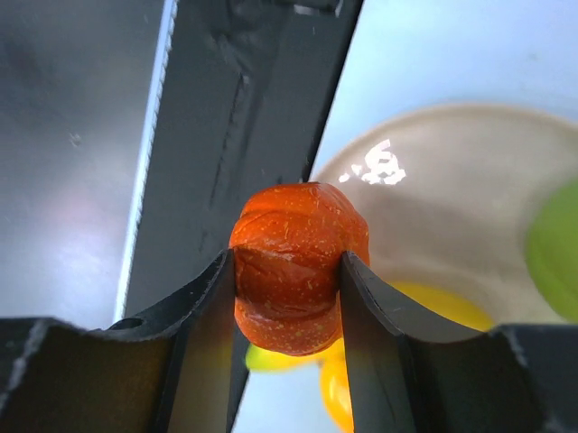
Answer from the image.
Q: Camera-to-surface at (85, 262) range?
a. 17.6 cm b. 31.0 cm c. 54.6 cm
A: b. 31.0 cm
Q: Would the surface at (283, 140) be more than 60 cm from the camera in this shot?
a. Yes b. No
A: b. No
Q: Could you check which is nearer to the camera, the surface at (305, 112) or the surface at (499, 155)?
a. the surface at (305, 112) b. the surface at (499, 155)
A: b. the surface at (499, 155)
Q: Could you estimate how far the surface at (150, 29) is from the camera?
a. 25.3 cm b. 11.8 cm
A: a. 25.3 cm
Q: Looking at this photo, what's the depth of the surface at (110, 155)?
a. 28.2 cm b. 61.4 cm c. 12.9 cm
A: a. 28.2 cm
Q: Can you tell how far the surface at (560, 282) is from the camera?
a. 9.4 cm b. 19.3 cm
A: b. 19.3 cm
